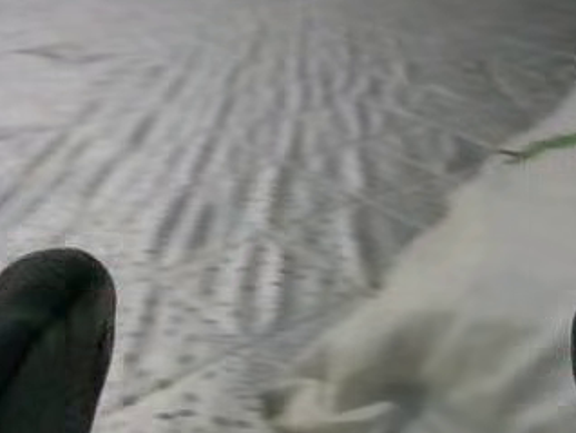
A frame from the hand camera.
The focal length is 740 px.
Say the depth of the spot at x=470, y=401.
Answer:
Roughly 11.4 in
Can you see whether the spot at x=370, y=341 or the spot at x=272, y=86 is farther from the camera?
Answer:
The spot at x=272, y=86
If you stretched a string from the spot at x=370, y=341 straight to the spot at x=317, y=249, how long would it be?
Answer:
Roughly 8.5 in
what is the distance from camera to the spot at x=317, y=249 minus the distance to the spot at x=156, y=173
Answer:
Roughly -4.3 in
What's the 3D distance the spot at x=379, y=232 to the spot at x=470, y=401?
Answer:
Roughly 11.0 in
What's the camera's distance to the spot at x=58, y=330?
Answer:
Roughly 3.2 in
